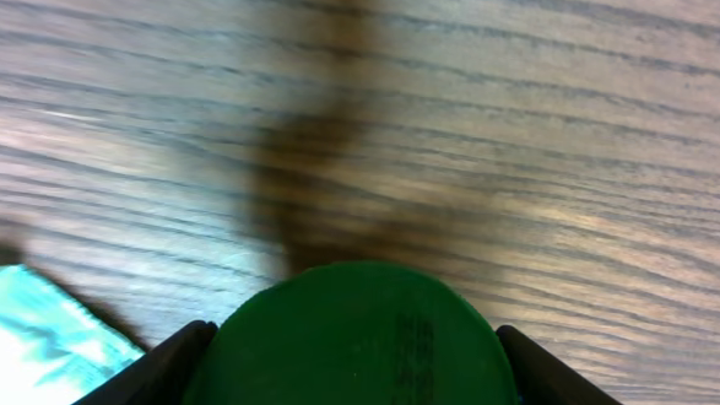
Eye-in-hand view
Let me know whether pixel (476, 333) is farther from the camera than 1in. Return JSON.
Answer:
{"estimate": true}
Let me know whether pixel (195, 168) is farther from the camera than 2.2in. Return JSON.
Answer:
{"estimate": true}
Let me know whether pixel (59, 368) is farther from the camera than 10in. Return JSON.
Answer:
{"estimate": false}
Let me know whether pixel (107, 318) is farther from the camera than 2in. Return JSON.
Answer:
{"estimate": true}
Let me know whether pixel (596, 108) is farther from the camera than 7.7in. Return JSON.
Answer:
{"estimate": false}
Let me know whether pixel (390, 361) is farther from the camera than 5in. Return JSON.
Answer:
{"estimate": false}
